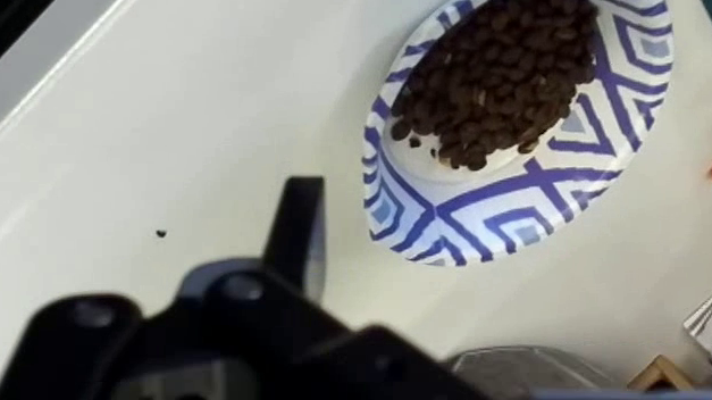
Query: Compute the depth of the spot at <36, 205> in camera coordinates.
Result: From the viewpoint of this photo, the spot at <36, 205> is 30.0 cm away.
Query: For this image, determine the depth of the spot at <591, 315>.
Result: The spot at <591, 315> is at a depth of 53.1 cm.
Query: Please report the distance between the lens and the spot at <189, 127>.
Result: The distance from the camera to the spot at <189, 127> is 30.6 cm.
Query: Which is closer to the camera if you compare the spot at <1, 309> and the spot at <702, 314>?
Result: Comparing how far the spot at <1, 309> and the spot at <702, 314> are from the camera, the nearer is the spot at <1, 309>.
